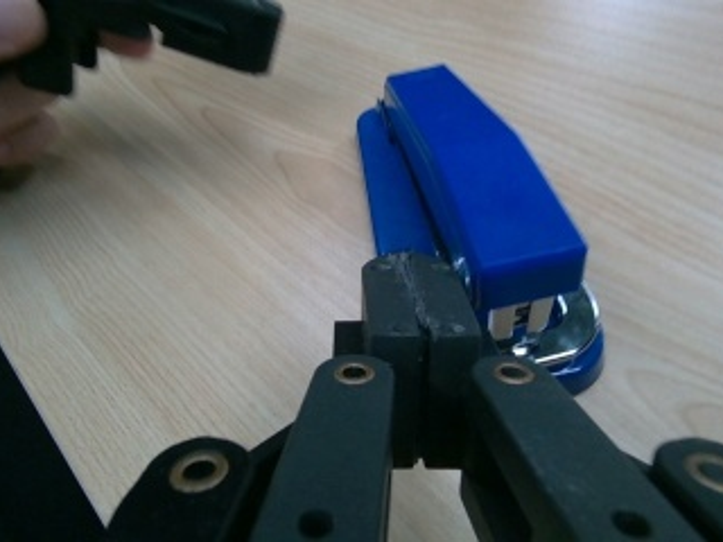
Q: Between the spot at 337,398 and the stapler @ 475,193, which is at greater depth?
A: stapler @ 475,193
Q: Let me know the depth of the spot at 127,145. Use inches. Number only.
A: 9.3
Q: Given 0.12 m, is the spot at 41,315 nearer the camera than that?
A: No
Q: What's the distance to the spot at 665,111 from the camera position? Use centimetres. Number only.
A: 19.9
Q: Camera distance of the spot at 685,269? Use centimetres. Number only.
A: 15.4
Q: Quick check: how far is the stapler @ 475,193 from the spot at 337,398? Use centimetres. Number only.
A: 5.0
